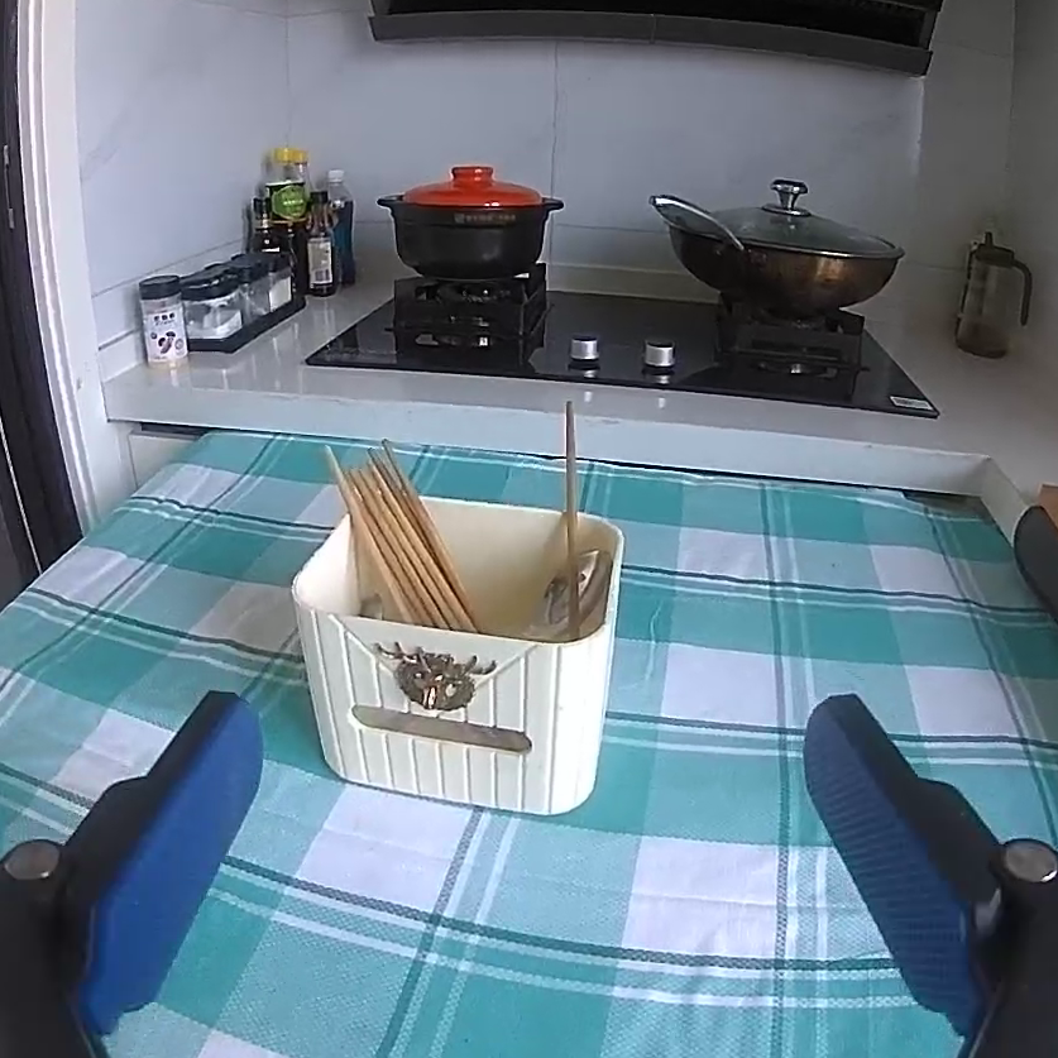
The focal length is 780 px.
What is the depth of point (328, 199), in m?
1.19
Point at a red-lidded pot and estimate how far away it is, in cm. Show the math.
Position in the image: (477, 225)
Endpoints: (395, 222), (545, 222)
Apparent size = 545 − 395 = 150 px
Physical size ≈ 19.9 cm
Depth = focal length × physical size ÷ apparent size = 780 × 19.9 ÷ 150 = 103.5 cm
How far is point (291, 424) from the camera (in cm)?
83.5
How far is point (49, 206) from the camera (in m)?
0.71
